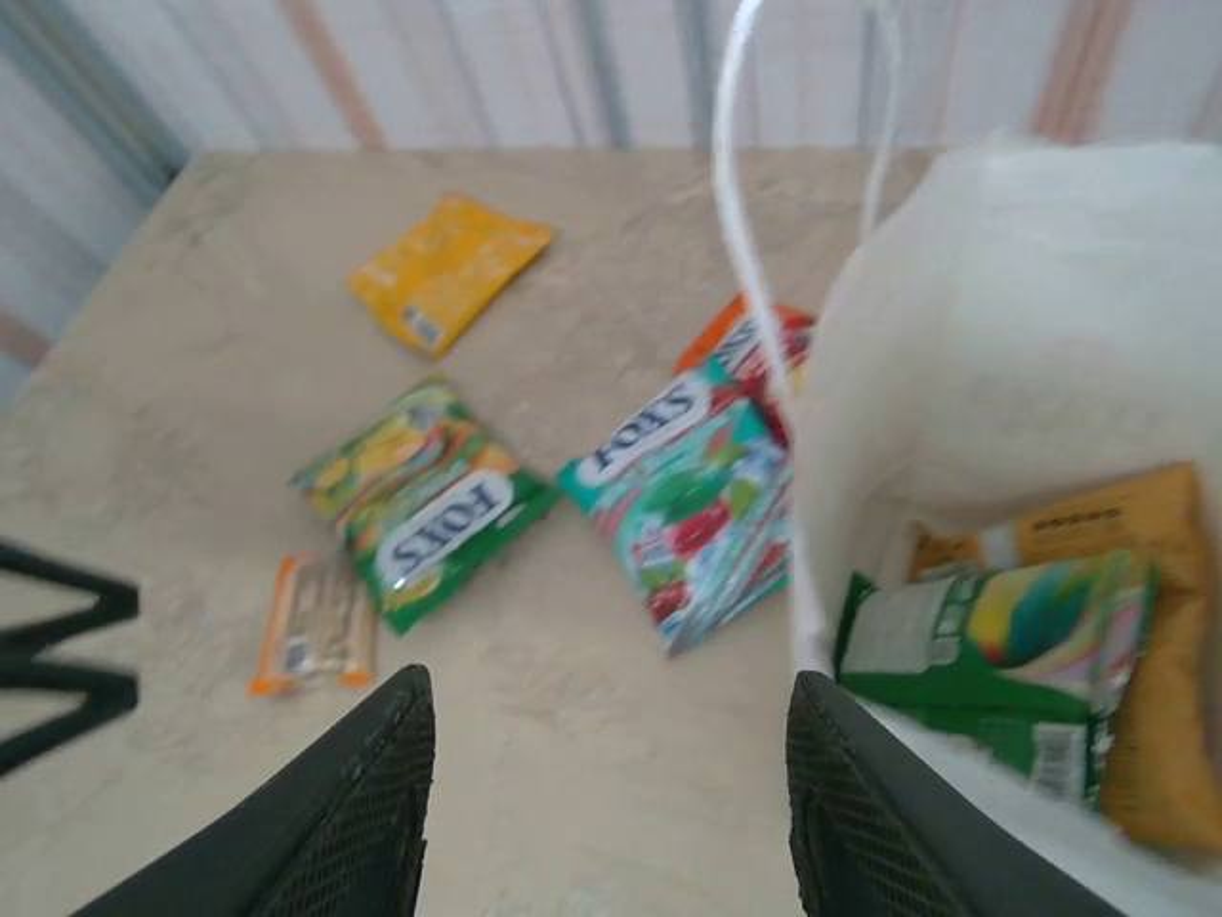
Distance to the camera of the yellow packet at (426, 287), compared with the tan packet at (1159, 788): farther.
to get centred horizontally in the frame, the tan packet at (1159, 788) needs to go left.
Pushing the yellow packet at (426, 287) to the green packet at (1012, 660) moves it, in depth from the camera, closer
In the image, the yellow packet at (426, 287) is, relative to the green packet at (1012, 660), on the left.
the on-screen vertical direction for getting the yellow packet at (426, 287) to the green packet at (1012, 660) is down
